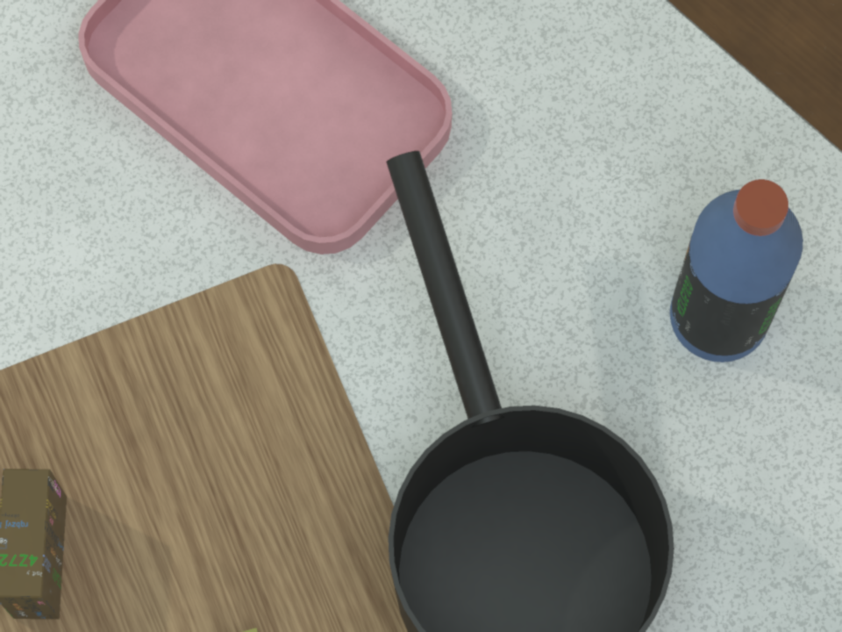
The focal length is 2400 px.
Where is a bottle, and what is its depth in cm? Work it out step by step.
Position in the image: (736, 271)
Endpoints: (687, 249), (786, 289)
Size in pixels = √((786 - 687)² + (289 - 249)²) = 107 px
True size ≈ 6.4 cm
Depth = focal length · true size / size in pixels = 2400 · 6.4 / 107 = 143.6 cm
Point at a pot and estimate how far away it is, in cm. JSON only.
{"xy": [517, 491], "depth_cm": 153.0}
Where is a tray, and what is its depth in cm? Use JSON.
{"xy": [274, 103], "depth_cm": 161.3}
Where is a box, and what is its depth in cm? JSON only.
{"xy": [32, 543], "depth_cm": 145.0}
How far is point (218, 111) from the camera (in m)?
1.611
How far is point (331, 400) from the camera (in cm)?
155.2
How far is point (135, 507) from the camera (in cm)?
153.1
